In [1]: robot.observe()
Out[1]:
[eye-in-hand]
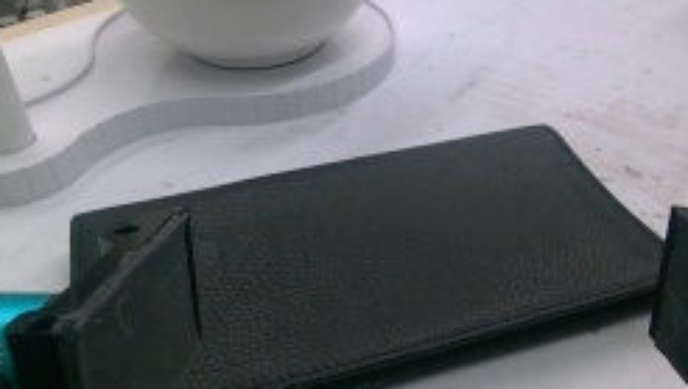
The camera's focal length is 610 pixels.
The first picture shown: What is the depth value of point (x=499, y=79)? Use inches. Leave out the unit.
13.2

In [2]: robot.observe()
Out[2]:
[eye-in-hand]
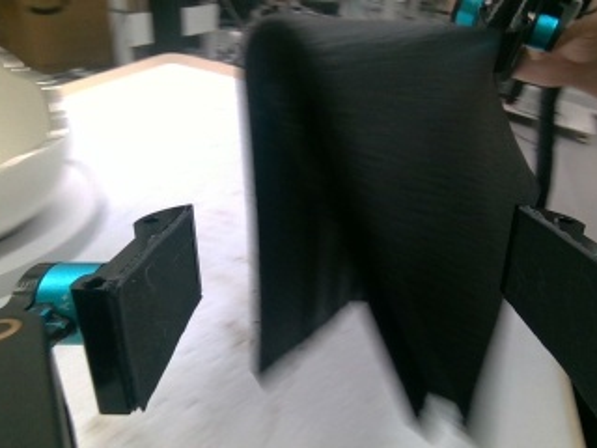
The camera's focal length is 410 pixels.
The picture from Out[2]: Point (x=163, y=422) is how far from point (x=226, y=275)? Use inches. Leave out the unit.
3.9

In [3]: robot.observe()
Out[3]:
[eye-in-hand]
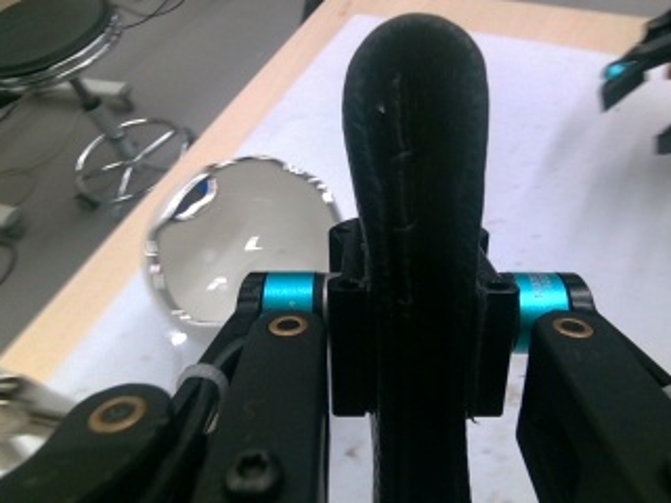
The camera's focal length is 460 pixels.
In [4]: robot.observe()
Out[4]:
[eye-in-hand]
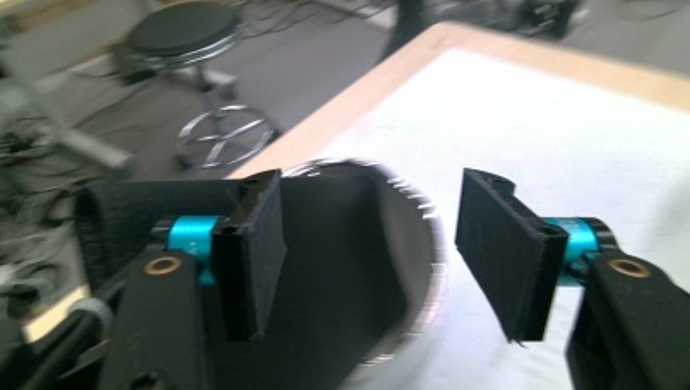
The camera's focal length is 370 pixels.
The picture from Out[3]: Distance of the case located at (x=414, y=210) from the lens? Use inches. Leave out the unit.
3.1

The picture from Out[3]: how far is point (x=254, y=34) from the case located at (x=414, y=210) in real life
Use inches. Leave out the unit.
77.3

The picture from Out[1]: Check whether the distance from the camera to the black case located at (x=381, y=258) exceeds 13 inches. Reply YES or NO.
NO

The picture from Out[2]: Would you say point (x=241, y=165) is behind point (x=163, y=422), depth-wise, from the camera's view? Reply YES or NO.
YES

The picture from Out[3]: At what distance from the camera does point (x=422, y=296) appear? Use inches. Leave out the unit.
3.2

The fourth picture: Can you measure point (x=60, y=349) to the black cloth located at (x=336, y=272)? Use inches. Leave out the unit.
5.2

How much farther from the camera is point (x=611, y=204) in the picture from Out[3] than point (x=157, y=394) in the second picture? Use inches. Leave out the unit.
7.2

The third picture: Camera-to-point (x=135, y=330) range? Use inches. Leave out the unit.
15.0

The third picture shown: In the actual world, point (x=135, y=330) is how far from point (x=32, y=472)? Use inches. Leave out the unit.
14.0

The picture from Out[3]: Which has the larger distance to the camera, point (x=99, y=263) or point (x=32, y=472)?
point (x=99, y=263)

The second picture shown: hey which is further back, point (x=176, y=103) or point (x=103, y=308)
point (x=176, y=103)

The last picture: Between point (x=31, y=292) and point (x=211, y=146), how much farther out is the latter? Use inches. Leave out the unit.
13.2

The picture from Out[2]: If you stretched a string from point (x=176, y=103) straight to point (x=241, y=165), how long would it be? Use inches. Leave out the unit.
6.5

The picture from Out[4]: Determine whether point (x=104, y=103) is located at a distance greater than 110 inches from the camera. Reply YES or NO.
NO

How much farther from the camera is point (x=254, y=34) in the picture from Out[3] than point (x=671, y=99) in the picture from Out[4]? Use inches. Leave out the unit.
54.1

